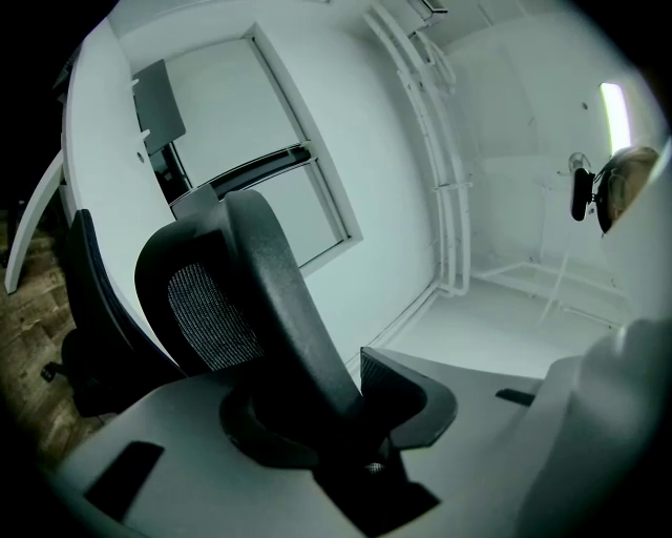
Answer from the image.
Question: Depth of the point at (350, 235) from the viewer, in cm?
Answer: Maybe 133.3cm.

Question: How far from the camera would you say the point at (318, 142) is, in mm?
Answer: The depth is 924mm.

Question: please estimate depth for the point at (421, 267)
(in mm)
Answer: 1741mm from the camera.

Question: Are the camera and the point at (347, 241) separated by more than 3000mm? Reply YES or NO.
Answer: NO

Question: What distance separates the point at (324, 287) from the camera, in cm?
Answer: Roughly 114.6cm from the viewpoint.

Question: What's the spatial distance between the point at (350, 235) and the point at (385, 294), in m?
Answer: It's about 0.673m.

